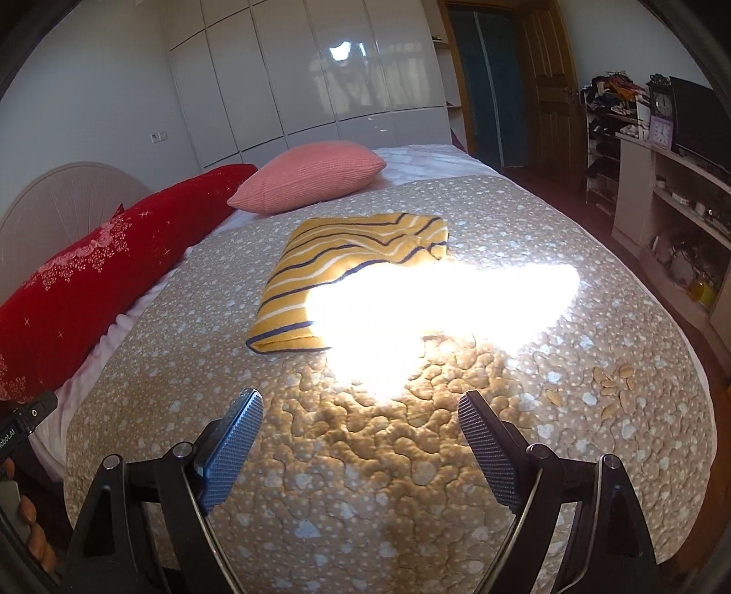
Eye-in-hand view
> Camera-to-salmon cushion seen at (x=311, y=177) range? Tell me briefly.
I'd estimate 24.3 inches.
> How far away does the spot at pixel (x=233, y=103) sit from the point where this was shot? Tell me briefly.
Estimated at 62.9 inches.
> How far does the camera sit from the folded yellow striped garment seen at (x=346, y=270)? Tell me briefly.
Roughly 10.2 inches.
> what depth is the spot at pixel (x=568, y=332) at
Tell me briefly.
Close to 8.5 inches.
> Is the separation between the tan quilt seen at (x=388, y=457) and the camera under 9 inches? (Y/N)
Y.
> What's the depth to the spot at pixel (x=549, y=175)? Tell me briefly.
81.9 inches, roughly.
